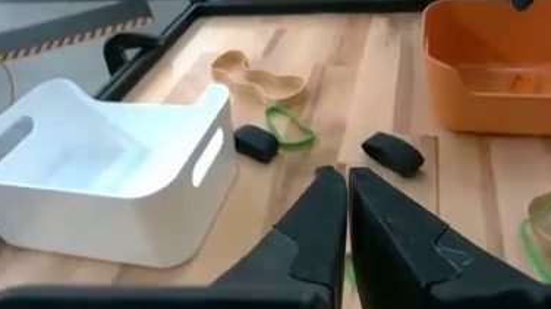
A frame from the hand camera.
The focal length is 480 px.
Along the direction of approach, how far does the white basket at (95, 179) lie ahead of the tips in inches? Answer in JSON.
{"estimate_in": 11.3}
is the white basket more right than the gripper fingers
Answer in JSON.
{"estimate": false}
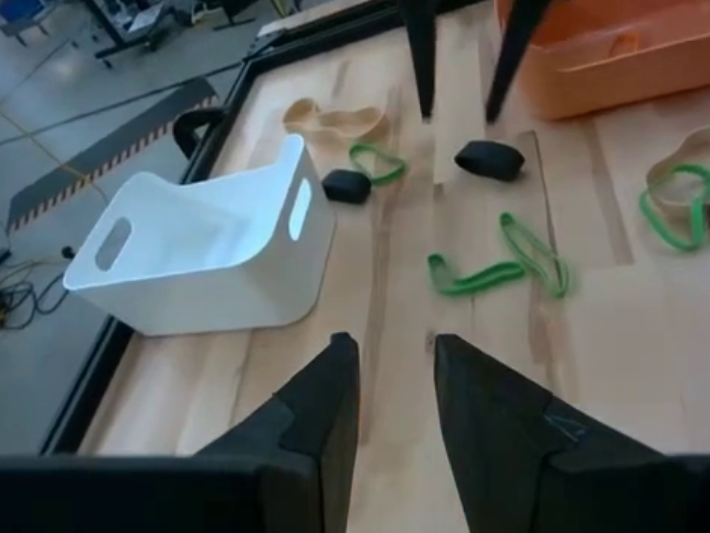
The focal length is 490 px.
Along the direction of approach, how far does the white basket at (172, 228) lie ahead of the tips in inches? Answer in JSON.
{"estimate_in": 14.4}
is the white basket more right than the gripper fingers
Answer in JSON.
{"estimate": false}
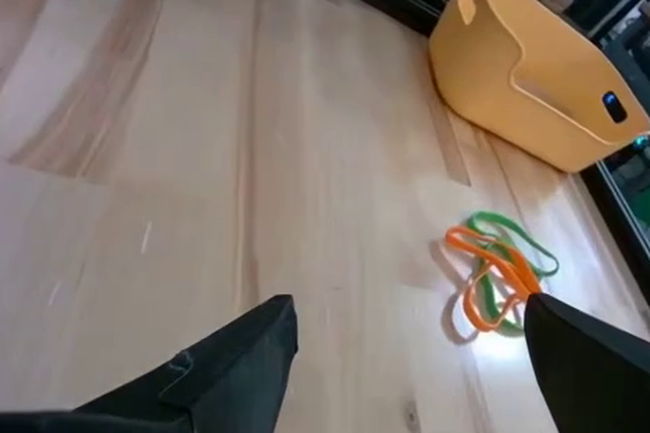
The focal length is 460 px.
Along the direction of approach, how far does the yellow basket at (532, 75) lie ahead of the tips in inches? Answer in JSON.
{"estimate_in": 16.4}
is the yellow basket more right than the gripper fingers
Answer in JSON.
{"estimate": true}
